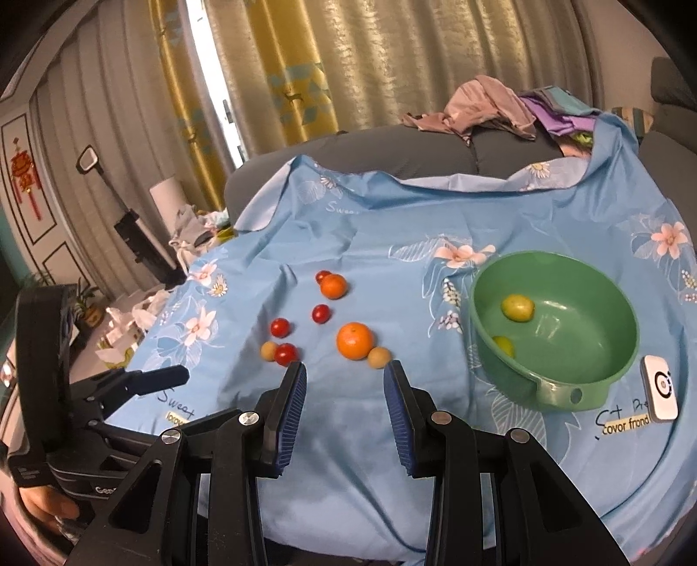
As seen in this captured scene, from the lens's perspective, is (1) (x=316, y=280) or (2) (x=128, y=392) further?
(1) (x=316, y=280)

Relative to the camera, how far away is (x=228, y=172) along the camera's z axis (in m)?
1.03

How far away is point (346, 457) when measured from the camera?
0.22 metres

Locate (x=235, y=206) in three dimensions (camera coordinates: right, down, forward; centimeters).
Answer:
(-35.7, -29.6, 77.1)

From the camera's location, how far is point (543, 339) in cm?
26.3

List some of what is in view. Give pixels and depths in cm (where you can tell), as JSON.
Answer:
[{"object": "blue floral cloth", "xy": [392, 244]}, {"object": "big orange", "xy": [355, 341], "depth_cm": 30.4}, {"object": "green bowl", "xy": [562, 322], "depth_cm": 26.5}]

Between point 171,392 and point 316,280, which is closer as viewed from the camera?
point 171,392

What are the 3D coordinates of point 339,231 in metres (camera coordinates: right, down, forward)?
(-0.016, -0.141, 0.549)

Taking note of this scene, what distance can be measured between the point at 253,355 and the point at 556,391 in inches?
13.64

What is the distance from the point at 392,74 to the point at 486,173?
0.64 meters

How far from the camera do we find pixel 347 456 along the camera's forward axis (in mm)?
220

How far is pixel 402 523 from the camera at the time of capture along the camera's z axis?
0.17 metres

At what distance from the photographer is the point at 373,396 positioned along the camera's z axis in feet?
0.88

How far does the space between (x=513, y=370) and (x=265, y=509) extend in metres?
0.26

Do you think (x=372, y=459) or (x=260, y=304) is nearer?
(x=372, y=459)

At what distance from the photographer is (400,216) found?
0.60 m

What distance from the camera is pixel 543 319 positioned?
0.28 metres

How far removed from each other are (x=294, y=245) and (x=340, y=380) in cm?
38.5
